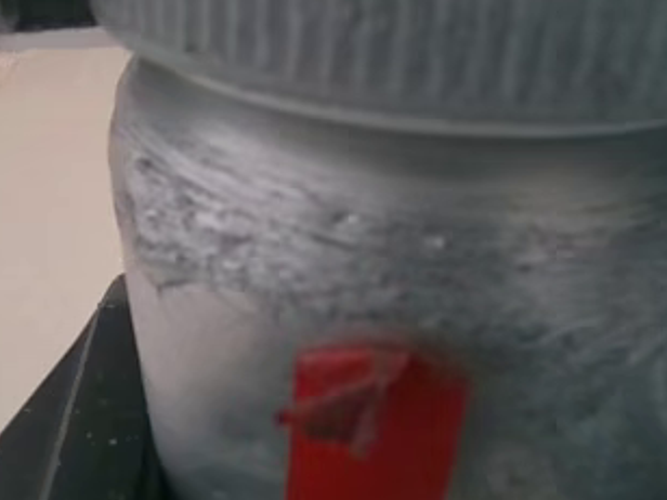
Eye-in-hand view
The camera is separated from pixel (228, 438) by 58 mm.
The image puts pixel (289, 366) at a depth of 55 mm.
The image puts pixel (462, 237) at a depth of 53 mm.
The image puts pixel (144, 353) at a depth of 62 mm.
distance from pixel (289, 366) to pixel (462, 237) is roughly 14 mm
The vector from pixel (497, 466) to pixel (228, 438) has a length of 18 mm.
